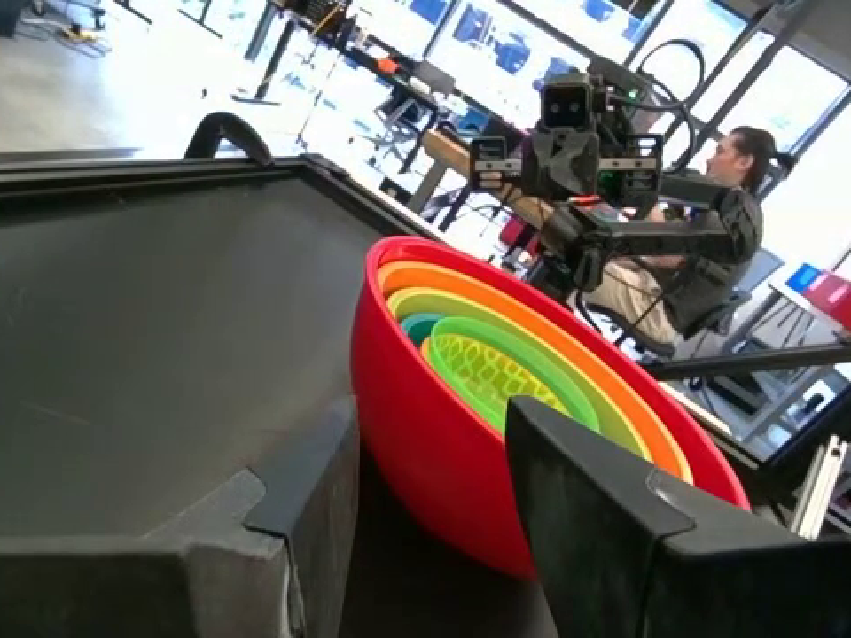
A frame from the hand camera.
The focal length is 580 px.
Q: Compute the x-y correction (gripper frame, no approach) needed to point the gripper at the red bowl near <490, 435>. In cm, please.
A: 3.5 cm to the right / 6.7 cm down
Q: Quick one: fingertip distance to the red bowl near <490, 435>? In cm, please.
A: 13.2 cm
